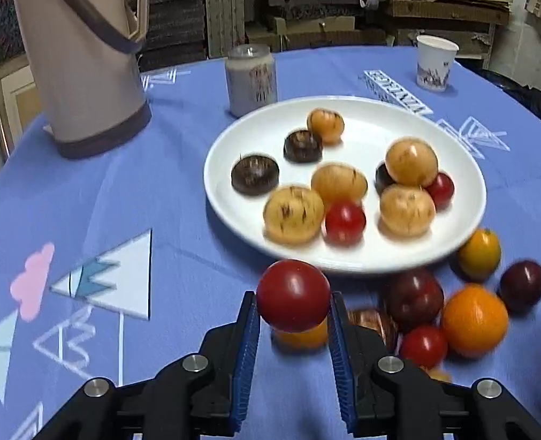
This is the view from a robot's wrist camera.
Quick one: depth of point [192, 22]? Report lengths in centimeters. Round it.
117 cm.
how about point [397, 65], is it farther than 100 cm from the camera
No.
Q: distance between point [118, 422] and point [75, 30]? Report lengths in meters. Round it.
0.40 m.
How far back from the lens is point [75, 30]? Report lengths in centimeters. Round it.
29 cm.
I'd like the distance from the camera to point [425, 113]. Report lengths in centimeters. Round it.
42 cm.
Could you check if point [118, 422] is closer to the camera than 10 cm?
Yes.
